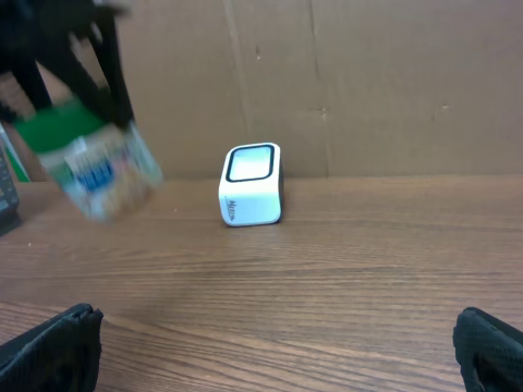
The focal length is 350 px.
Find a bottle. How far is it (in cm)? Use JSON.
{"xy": [95, 156], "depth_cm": 23.1}
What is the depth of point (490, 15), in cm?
47.5
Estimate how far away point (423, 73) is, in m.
0.531
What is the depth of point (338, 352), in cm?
30.4
